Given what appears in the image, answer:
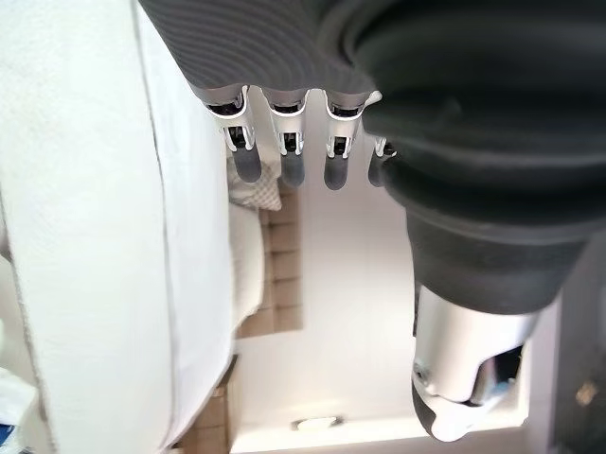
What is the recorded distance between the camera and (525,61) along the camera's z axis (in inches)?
1.59

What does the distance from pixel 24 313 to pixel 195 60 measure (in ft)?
1.465

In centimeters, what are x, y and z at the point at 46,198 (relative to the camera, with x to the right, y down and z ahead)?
(-36.5, -6.2, 40.7)

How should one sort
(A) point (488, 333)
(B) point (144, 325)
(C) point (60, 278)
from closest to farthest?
(A) point (488, 333) → (C) point (60, 278) → (B) point (144, 325)

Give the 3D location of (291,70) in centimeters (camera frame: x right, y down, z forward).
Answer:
(-0.5, -4.5, 7.7)

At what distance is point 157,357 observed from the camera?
25.97 inches

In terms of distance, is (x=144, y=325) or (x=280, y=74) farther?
(x=144, y=325)

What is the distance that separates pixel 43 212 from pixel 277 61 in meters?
0.480

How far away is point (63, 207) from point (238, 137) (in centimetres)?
43.7

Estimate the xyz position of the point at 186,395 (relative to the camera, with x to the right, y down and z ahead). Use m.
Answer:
(-0.337, 0.417, 0.800)

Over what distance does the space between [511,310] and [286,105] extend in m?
0.116

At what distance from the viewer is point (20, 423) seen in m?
0.332

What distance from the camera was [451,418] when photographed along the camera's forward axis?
0.075m

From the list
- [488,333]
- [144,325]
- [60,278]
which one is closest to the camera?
[488,333]

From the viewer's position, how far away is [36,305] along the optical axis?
37.5cm

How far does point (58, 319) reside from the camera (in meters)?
0.404

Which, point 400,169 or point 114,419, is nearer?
point 400,169

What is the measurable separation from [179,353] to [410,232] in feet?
2.756

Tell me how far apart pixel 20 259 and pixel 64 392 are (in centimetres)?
18.9

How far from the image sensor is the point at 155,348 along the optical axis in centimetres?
65.2

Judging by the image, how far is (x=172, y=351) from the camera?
2.395ft

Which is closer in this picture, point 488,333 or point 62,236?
point 488,333

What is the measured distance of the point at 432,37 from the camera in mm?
45
